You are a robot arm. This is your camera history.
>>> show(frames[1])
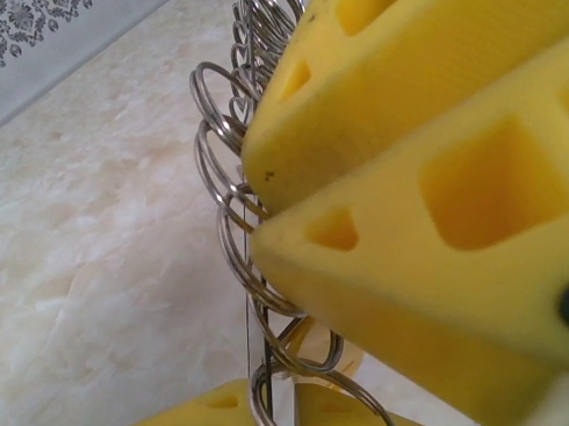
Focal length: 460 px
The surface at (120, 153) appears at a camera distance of 46.4 cm.
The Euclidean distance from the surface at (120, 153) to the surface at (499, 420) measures 46.8 cm.
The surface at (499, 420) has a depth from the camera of 4.3 cm.
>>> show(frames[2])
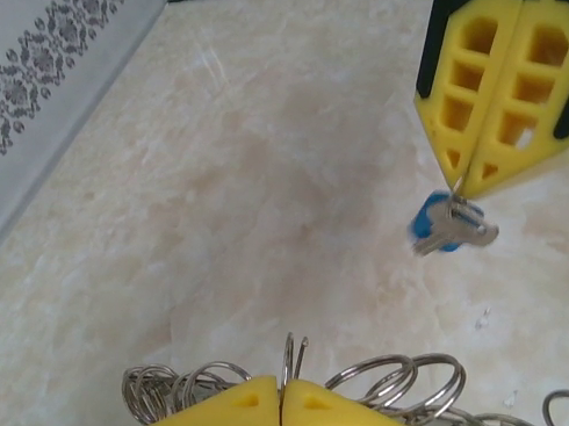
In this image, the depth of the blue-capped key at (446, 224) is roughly 16.5 cm.
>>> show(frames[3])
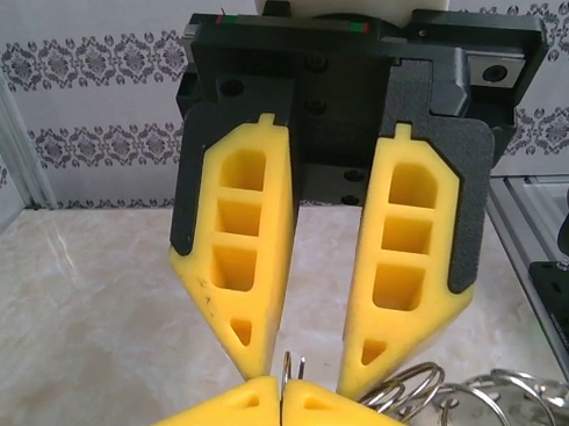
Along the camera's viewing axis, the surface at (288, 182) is 11.9 cm out.
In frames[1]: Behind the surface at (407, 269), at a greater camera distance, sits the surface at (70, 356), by 28.1 cm.
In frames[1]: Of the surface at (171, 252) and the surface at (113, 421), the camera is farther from the surface at (171, 252).
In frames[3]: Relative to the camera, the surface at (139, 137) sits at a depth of 73.1 cm.
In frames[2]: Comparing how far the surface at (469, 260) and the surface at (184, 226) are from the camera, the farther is the surface at (184, 226).
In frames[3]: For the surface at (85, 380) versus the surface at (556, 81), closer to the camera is the surface at (85, 380).
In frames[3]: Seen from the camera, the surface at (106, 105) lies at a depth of 70.7 cm.
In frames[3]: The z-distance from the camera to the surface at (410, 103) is 11.1 cm.
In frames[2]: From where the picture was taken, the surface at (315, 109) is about 47.2 cm away.
